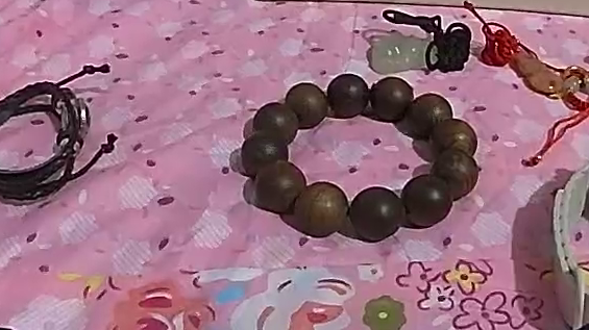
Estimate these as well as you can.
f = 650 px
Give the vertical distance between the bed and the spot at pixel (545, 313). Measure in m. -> 0.000
